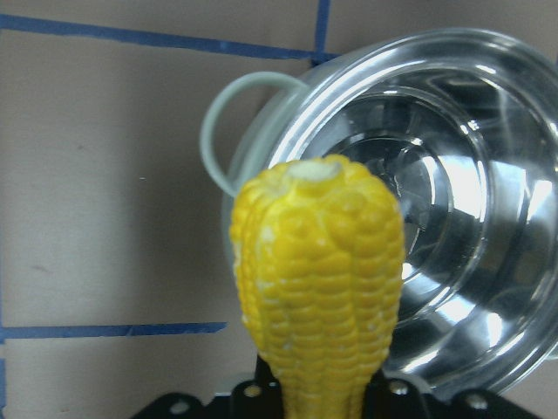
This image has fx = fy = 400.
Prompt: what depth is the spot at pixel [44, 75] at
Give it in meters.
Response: ~0.306 meters

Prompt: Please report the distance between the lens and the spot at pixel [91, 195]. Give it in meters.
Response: ~0.328 meters

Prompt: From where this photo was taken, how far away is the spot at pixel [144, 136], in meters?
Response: ~0.327 meters

